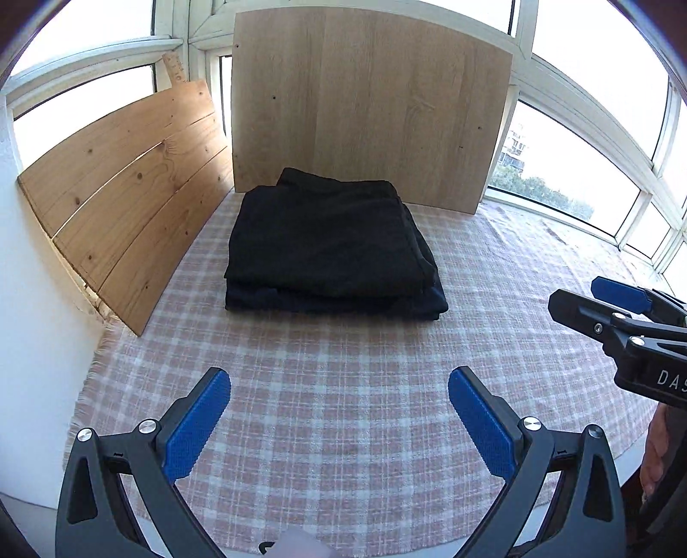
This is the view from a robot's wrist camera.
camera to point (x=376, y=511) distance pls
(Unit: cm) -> 20 centimeters
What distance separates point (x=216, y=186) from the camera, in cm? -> 49 centimeters
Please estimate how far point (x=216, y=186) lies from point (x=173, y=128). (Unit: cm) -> 17 centimeters
